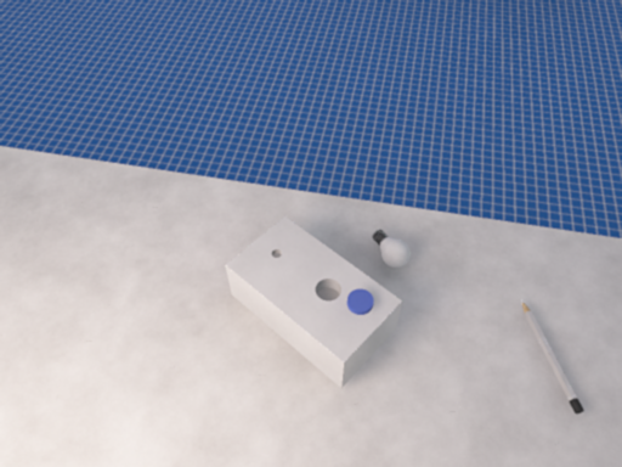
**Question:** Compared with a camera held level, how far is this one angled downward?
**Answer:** 52°.

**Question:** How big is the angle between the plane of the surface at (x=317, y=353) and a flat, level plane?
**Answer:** 90°.

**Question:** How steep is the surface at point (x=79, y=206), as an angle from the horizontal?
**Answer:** 0°.

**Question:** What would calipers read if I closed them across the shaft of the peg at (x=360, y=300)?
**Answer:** 2.8 cm.

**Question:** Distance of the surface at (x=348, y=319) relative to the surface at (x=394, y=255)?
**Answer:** 12.8 cm.

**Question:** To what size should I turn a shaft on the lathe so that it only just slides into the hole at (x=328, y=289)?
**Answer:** 2.9 cm.

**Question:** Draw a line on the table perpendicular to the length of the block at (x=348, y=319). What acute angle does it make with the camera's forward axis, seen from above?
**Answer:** 43°.

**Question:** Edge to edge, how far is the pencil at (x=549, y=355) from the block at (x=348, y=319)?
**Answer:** 15.4 cm.

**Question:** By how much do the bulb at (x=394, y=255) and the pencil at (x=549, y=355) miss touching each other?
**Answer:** 14.1 cm.

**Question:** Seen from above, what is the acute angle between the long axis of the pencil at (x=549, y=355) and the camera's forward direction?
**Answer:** 12°.

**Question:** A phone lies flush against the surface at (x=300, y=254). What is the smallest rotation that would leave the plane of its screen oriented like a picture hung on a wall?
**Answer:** 90°.

